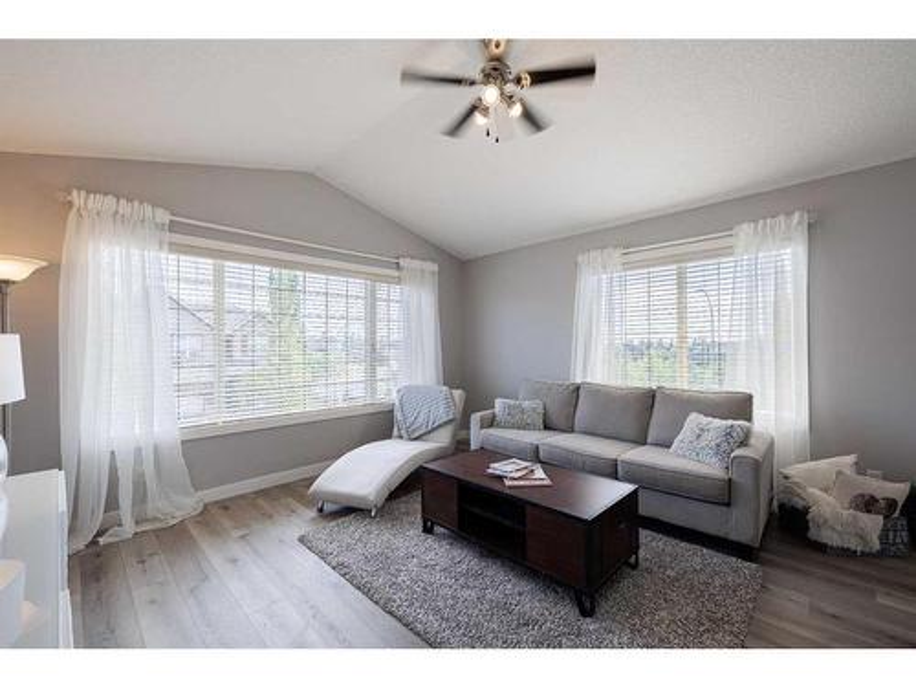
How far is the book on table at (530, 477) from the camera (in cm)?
215.0
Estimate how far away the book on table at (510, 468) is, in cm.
229.9
